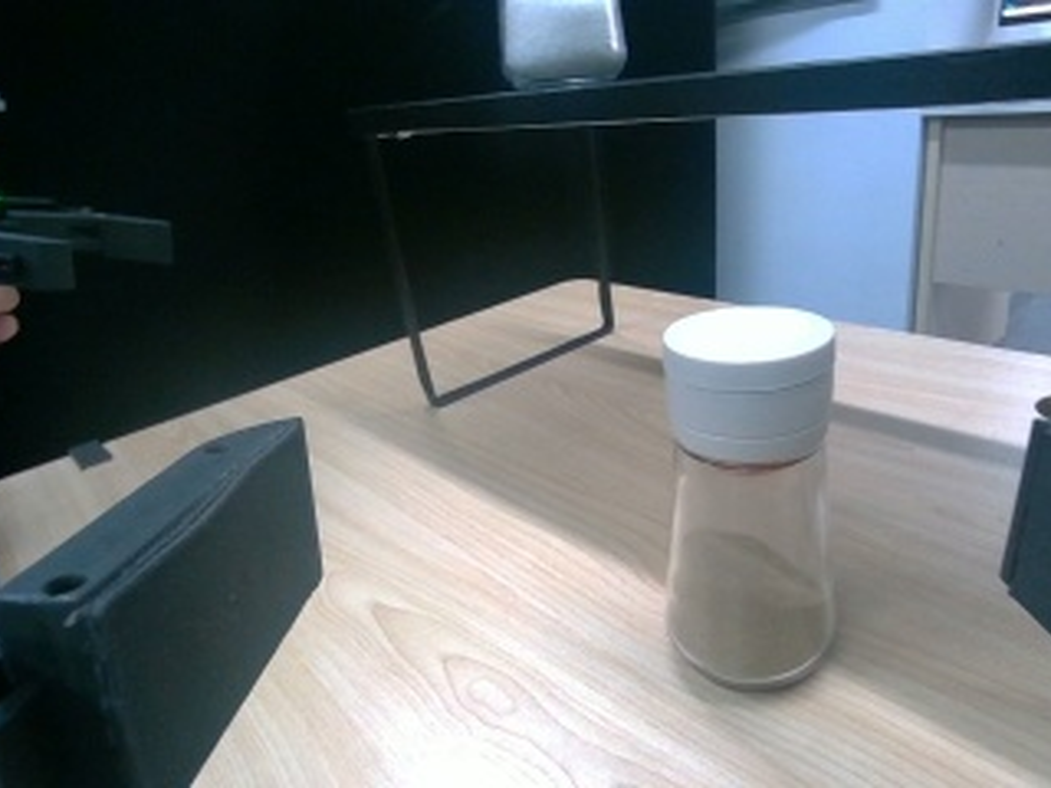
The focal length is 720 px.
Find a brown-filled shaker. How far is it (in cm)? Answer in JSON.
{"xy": [750, 494], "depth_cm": 28.6}
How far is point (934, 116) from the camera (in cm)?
154.2
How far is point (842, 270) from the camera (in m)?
1.85
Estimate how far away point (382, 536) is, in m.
0.46
